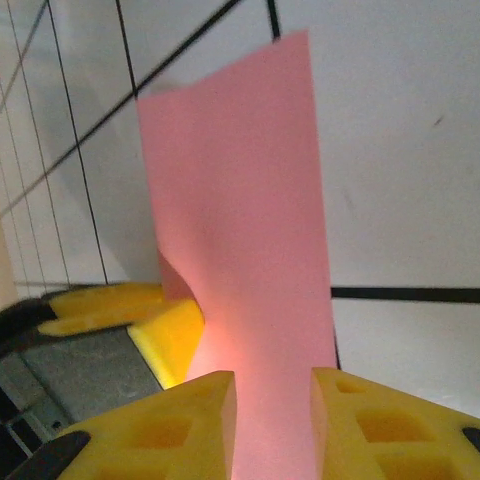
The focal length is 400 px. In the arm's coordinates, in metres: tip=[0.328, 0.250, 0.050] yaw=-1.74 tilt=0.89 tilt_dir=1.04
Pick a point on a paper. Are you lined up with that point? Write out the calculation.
Paper: at (243, 200)
Where the gripper would land if it went straight down: (365, 343)
Error right in the image ≈ -0.052 m
Error up in the image ≈ 0.040 m
Image right, in the arm's axes = (cos(yaw), sin(yaw)) = (cos(-1.74), sin(-1.74)) = (-0.168, -0.986)
Image up, in the arm's axes = (-sin(yaw), cos(yaw)) = (0.986, -0.168)
Move = error right × image right + error up × image up = -0.052 × (-0.168, -0.986) + 0.040 × (0.986, -0.168) = (0.048, 0.045) m
Target = tip + move = (0.328, 0.250) + (0.048, 0.045) = (0.376, 0.295) m
Length of the move = √(0.048² + 0.045²) = 0.066 m
Lined up (within 0.02 m)? 0.066 ≥ 0.02, so no
